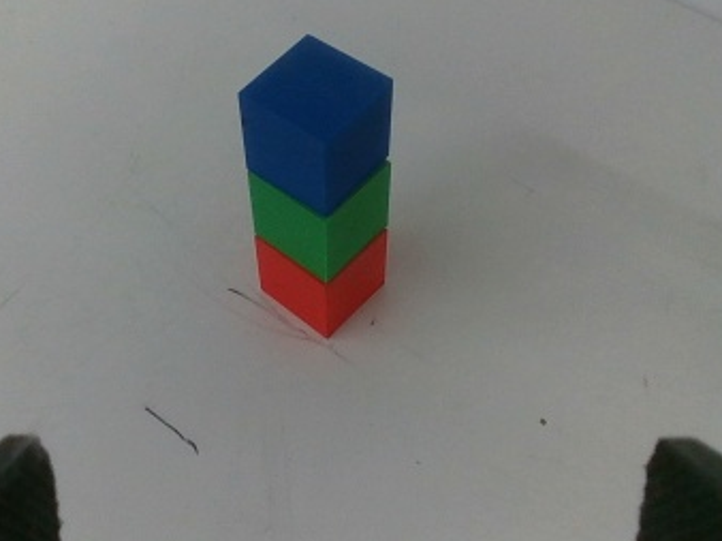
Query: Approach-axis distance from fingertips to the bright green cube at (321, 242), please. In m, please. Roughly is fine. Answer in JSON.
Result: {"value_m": 0.33}
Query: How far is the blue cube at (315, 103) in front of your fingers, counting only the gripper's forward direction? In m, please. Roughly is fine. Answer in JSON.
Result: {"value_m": 0.31}
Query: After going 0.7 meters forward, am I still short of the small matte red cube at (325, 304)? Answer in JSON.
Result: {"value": false}
